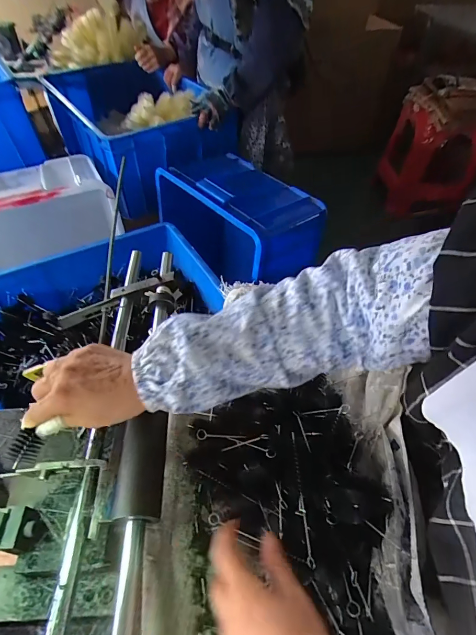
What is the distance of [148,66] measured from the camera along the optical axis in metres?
1.139

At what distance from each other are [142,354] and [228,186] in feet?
2.095

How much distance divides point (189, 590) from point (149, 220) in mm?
903

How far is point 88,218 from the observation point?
116.9 cm

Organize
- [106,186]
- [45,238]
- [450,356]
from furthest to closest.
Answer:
[45,238], [106,186], [450,356]

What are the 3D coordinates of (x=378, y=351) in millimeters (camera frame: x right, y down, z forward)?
(113, 28, 290)

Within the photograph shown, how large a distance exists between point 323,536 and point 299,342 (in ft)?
0.584

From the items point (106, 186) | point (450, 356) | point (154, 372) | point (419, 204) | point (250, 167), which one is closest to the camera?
point (450, 356)

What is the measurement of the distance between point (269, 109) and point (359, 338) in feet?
3.217

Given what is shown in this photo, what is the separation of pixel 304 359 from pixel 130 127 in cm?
95.0

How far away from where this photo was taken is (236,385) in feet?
1.089

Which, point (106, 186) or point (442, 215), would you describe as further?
point (442, 215)

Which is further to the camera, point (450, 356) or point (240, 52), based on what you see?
point (240, 52)

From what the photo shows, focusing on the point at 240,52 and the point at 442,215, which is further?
the point at 442,215

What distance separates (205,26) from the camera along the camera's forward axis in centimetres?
92.7

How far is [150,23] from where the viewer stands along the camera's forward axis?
1176 millimetres

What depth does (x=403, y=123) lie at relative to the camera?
1785 millimetres

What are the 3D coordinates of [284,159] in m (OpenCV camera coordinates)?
(0.151, -0.508, 1.163)

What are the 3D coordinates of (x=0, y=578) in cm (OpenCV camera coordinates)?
(-23.0, 25.3, 35.0)

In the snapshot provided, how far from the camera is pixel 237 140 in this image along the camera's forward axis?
1.025 metres

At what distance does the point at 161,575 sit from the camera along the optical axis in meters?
0.354

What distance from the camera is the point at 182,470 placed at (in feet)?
1.352

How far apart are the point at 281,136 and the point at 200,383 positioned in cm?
104.6
